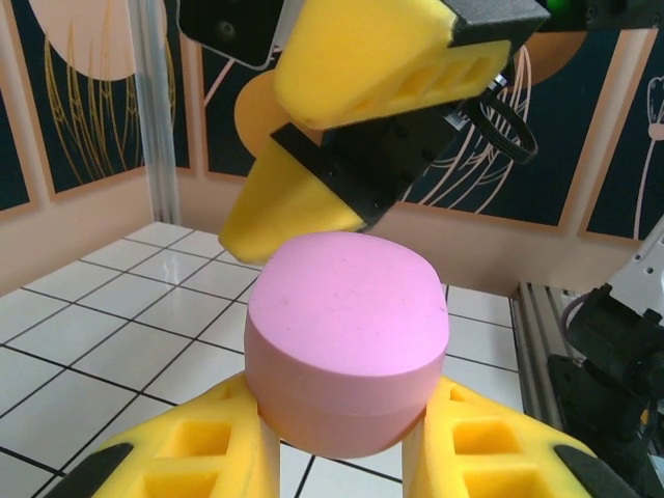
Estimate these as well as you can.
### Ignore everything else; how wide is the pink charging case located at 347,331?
About 3.5 centimeters.

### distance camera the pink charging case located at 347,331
About 7.0 centimeters.

